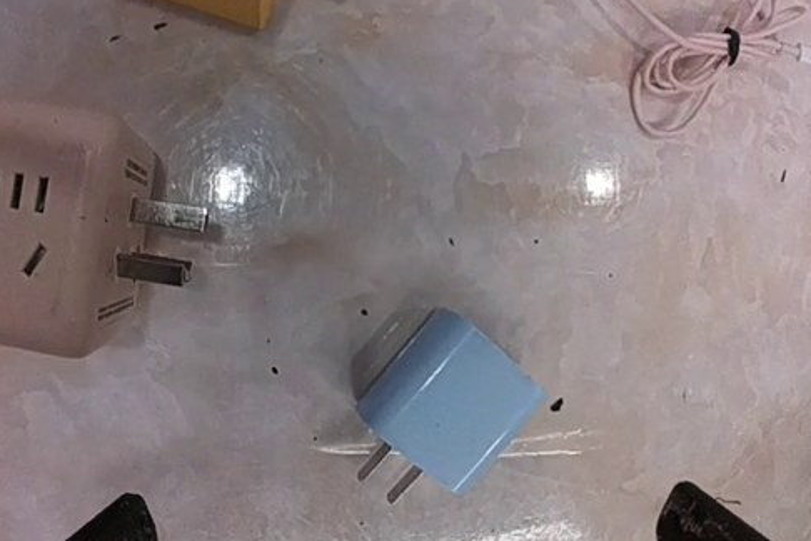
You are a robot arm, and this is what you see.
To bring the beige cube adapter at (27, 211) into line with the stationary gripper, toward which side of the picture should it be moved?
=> right
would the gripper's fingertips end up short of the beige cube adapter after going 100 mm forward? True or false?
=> False.
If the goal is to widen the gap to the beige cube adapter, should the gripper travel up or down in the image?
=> down
